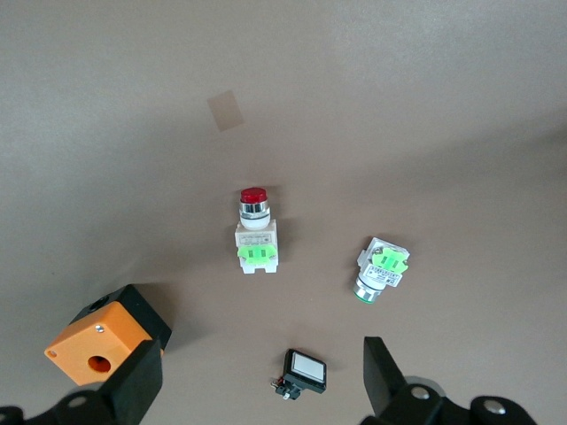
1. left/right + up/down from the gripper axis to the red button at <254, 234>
It's 1.9 cm left and 3.3 cm up.
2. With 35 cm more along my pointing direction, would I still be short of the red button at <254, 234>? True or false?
False
